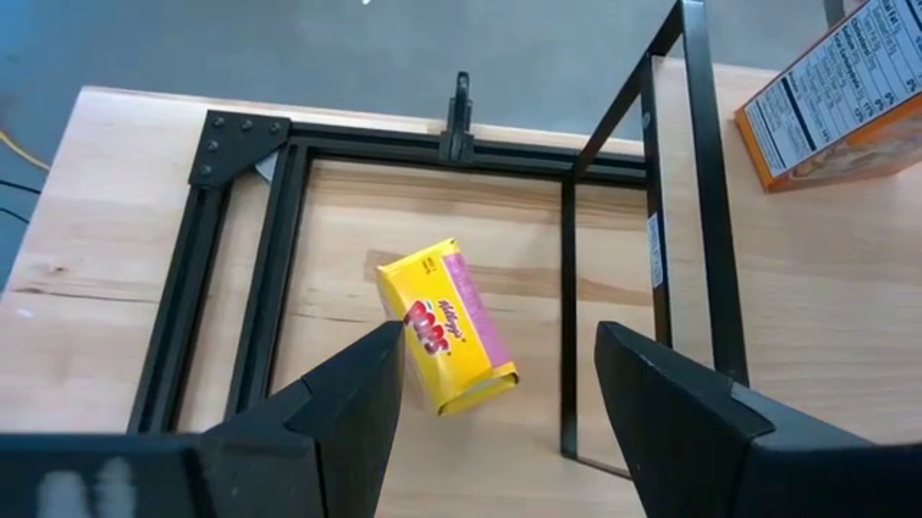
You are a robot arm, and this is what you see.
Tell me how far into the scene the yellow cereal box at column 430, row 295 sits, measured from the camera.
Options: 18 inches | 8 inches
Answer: 8 inches
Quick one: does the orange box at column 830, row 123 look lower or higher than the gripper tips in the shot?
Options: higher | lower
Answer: higher
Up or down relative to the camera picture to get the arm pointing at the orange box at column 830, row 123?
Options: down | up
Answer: up
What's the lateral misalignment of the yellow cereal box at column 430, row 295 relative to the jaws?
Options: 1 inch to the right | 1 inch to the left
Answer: 1 inch to the left
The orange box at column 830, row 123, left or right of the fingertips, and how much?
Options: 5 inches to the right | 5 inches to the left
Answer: 5 inches to the right
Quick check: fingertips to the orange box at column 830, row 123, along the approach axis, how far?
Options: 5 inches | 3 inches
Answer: 3 inches
